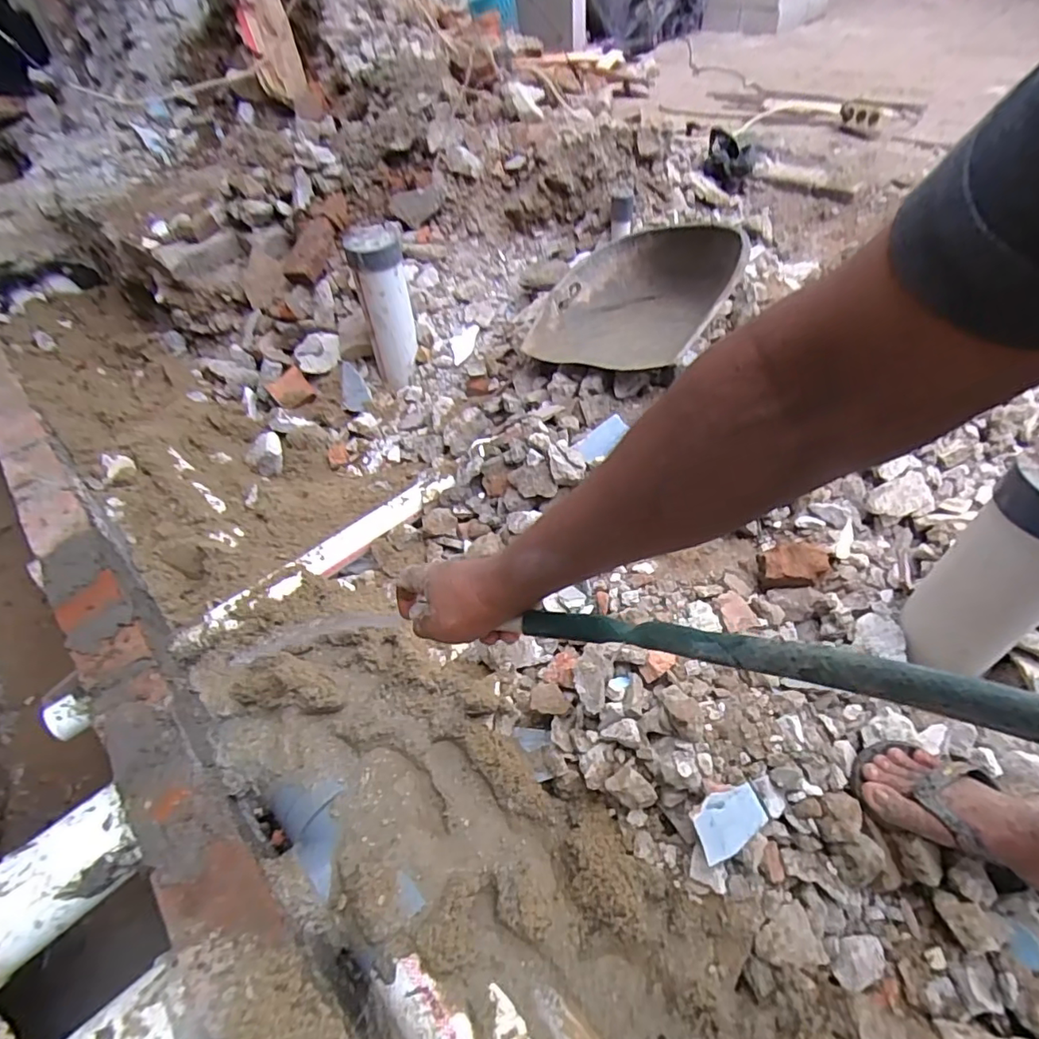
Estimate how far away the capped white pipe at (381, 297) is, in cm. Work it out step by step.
Opposite edges: (369, 225), (397, 391)
Actual size ≈ 40.0 cm
Size in the image = √((397 − 369)² + (391 − 225)²) = 168 px
Focal length ≈ 550 px
Depth = focal length × actual size ÷ size in the image = 550 × 40.0 ÷ 168 = 131.0 cm
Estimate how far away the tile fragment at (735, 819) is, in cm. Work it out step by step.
Opposite edges: (697, 836), (765, 810)
Actual size ≈ 8.0 cm
Size in the image = √((765 − 697)² + (836 − 810)²) = 73 px
Depth = focal length × actual size ÷ size in the image = 550 × 8.0 ÷ 73 = 60.3 cm
